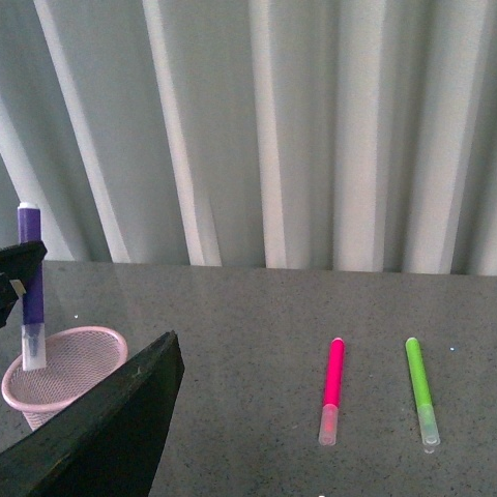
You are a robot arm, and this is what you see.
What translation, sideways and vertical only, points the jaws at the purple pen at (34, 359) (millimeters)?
Left 235 millimeters; down 174 millimeters

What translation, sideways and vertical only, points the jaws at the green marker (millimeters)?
Right 107 millimeters; down 260 millimeters

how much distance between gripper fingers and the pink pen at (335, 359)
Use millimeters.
370 millimeters

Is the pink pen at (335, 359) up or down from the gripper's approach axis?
Down

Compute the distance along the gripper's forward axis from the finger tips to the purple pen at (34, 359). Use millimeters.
170 millimeters

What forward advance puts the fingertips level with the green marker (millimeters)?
249 millimeters

